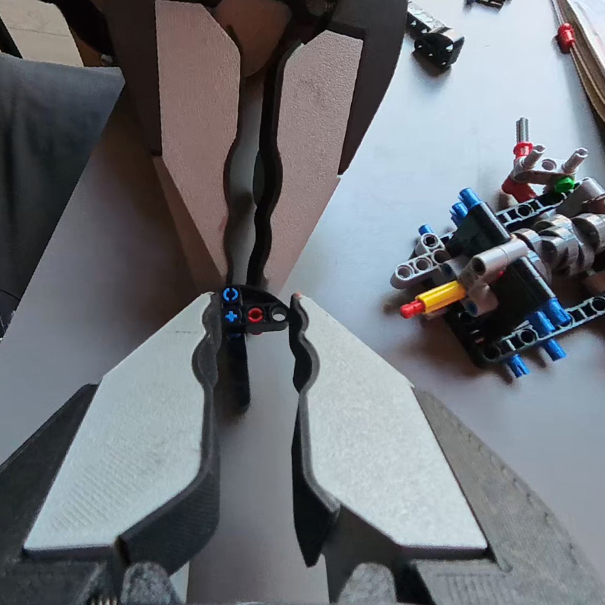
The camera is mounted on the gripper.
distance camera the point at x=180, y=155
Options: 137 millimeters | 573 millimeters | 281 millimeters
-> 137 millimeters
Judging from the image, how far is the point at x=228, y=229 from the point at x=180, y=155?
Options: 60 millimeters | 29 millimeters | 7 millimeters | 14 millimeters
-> 60 millimeters
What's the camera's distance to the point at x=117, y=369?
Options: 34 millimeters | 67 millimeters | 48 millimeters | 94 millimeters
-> 94 millimeters
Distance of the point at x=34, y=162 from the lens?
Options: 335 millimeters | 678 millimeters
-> 335 millimeters
